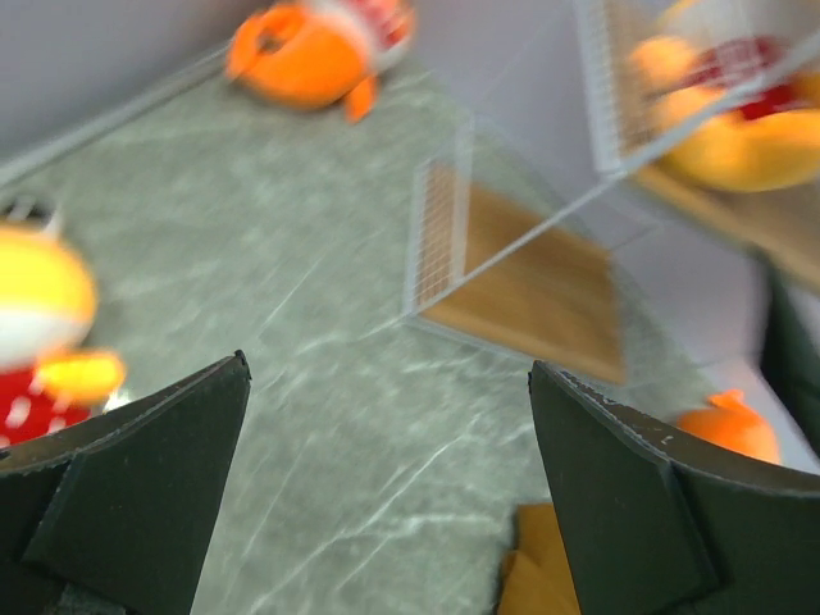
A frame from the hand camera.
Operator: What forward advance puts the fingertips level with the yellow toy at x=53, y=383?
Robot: Something like 5.6 cm.
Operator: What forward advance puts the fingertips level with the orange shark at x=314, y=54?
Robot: Something like 39.2 cm.
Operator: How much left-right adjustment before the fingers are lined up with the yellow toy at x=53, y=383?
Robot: For the yellow toy at x=53, y=383: 18.6 cm left.
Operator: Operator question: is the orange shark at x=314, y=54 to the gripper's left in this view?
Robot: Yes.
